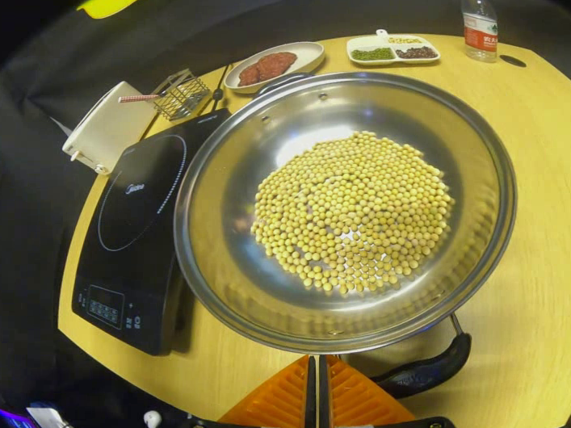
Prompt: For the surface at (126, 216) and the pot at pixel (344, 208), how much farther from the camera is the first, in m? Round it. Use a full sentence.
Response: The depth of the surface at (126, 216) exceeds that of the pot at pixel (344, 208) by 0.08 metres.

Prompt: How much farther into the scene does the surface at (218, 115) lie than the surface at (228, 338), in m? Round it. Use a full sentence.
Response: The camera's distance to the surface at (218, 115) is greater than its distance to the surface at (228, 338) by 0.10 metres.

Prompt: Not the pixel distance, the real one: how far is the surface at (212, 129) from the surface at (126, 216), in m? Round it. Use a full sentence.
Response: The distance of the surface at (212, 129) from the surface at (126, 216) is about 0.17 metres.

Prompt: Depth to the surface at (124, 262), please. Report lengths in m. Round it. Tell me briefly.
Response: The depth of the surface at (124, 262) is 0.26 metres.

